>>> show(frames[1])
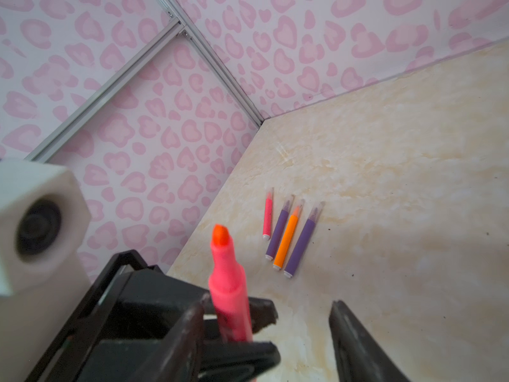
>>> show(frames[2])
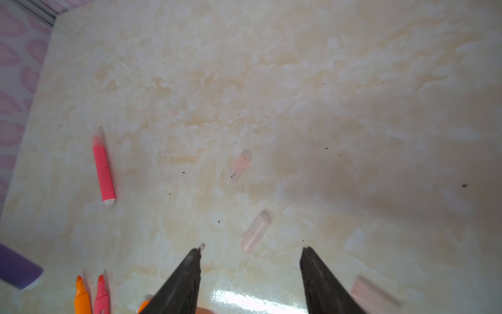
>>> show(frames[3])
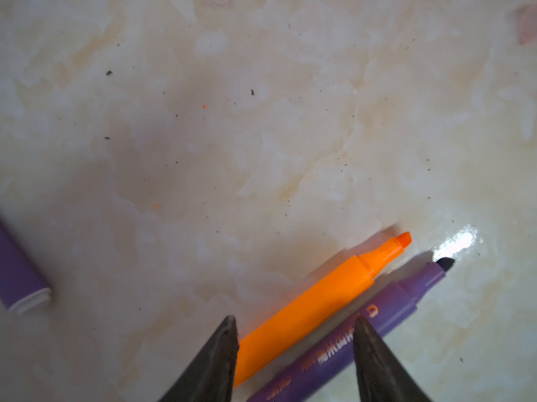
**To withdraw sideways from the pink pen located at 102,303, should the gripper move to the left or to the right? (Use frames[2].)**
Right.

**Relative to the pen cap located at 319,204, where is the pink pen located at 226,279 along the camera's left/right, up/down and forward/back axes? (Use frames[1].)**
11.3 centimetres left, then 0.8 centimetres down, then 31.1 centimetres back.

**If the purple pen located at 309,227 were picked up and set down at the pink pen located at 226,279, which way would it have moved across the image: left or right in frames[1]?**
Left.

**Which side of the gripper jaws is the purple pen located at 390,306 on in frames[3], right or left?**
Right.

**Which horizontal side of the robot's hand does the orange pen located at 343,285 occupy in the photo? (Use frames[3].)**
Right.

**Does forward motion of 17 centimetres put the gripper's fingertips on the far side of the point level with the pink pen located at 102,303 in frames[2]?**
Yes.

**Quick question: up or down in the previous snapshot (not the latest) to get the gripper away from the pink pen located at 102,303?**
Up.

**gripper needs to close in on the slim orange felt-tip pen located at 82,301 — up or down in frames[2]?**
Down.

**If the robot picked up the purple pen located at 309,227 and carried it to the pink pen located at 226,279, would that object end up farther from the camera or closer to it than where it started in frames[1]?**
Closer.

